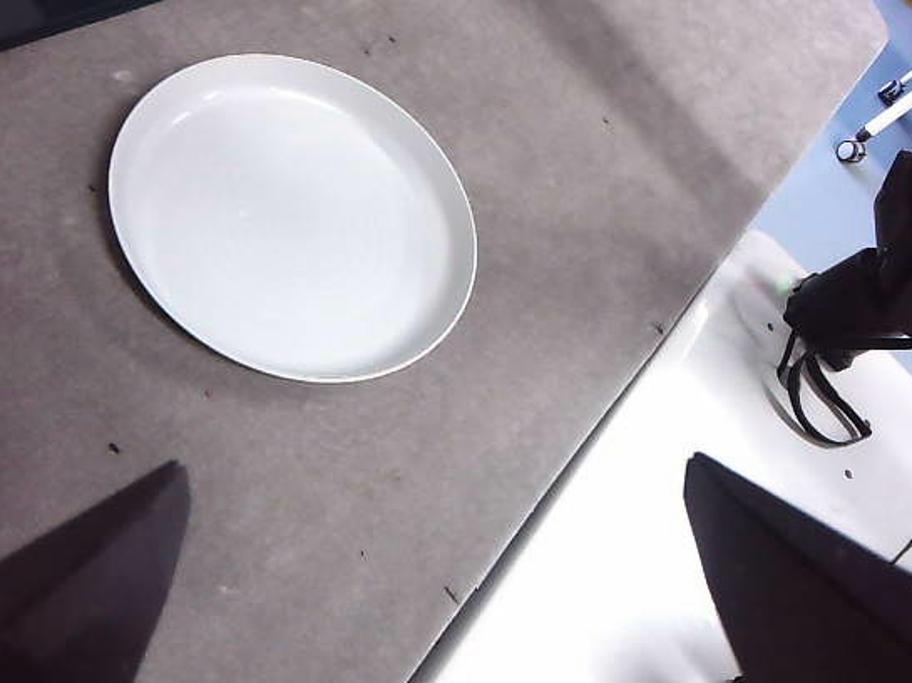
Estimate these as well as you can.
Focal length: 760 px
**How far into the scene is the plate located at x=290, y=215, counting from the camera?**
~39 centimeters

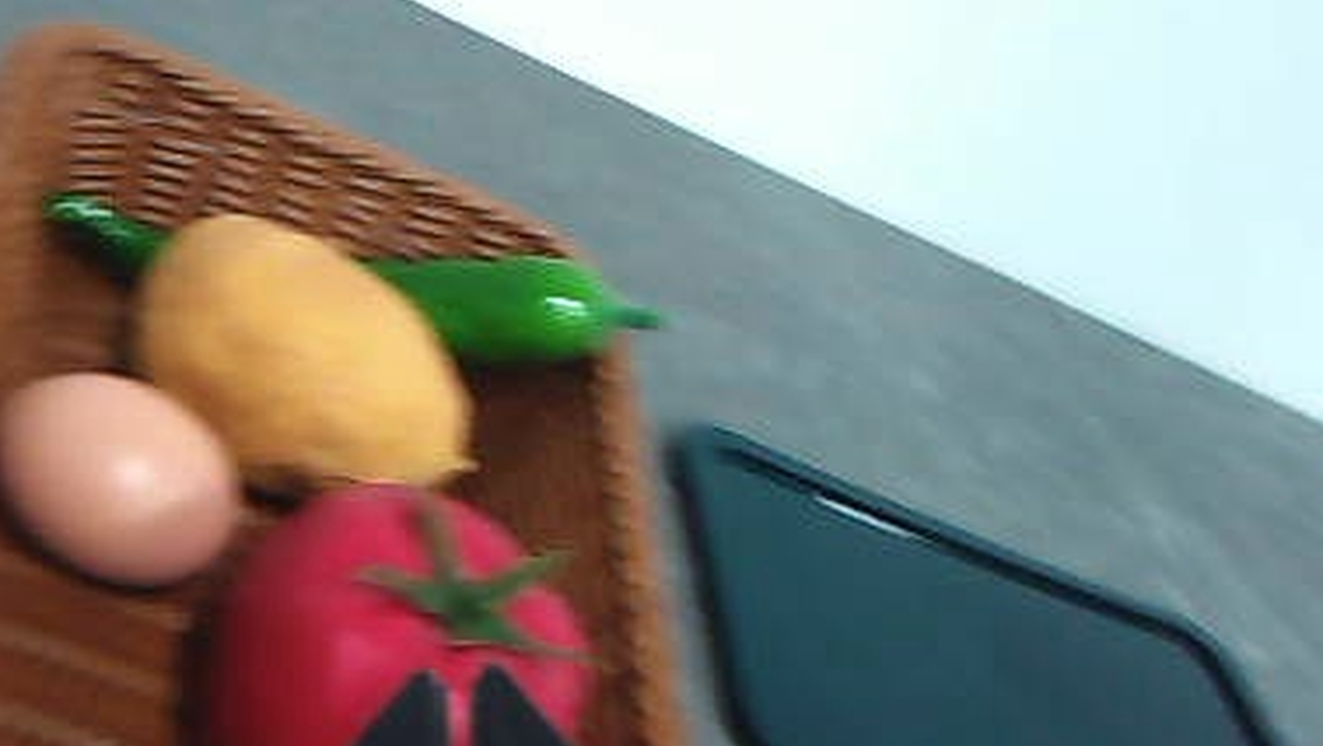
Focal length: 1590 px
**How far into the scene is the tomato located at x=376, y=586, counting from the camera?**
~32 centimeters

